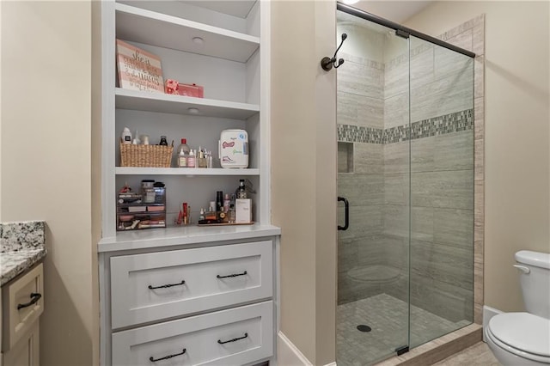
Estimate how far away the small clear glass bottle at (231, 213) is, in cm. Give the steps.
Edges: (231, 203), (231, 223)
True span ≈ 14.0 cm
Span in the image = 223 - 203 = 20 px
Focal length ≈ 270 px
Distance from the camera = focal length * true span / span in the image = 270 * 14.0 / 20 = 189.0 cm
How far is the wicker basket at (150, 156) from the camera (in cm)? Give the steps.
Edges: (119, 154), (172, 156)
True span ≈ 30.8 cm
Span in the image = sqrt((172 - 119)^2 + (156 - 154)^2) = 53 px
Distance from the camera = focal length * true span / span in the image = 270 * 30.8 / 53 = 156.9 cm
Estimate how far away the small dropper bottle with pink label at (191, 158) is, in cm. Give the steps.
Edges: (191, 148), (191, 167)
True span ≈ 12.1 cm
Span in the image = 167 - 148 = 19 px
Distance from the camera = focal length * true span / span in the image = 270 * 12.1 / 19 = 171.9 cm
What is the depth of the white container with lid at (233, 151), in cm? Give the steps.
Edges: (233, 129), (233, 168)
True span ≈ 26.0 cm
Span in the image = 168 - 129 = 39 px
Distance from the camera = focal length * true span / span in the image = 270 * 26.0 / 39 = 180.0 cm
